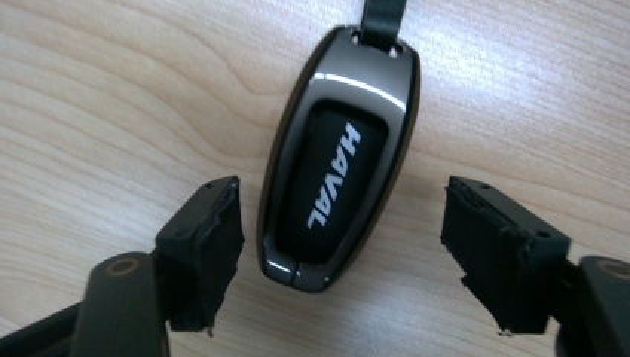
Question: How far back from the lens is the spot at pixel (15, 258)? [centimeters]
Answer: approx. 13.9 centimeters

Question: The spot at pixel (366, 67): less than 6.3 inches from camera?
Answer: yes

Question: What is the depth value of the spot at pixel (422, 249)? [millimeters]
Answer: approx. 124 millimeters

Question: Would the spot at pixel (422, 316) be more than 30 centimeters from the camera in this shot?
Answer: no

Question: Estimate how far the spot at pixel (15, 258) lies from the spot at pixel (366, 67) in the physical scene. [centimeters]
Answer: approx. 16.5 centimeters

